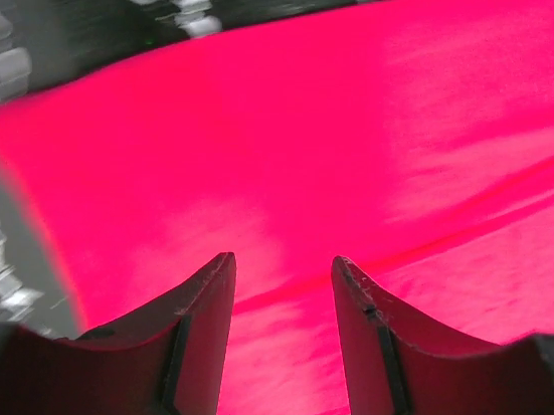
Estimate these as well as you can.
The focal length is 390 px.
Estimate the camera's range to the point at x=454, y=67. Answer in mm. Tell me briefly. Roughly 195 mm from the viewpoint.
which is nearer, the point at x=90, y=94 or the point at x=279, y=209
Tell me briefly. The point at x=90, y=94, it seems.
What's the z-distance of the point at x=84, y=128 from the camera in mm? Tell me briefly. It's about 175 mm away.
Estimate the camera's range to the point at x=211, y=340. Answer in mm. Tell me briefly. Its depth is about 108 mm.
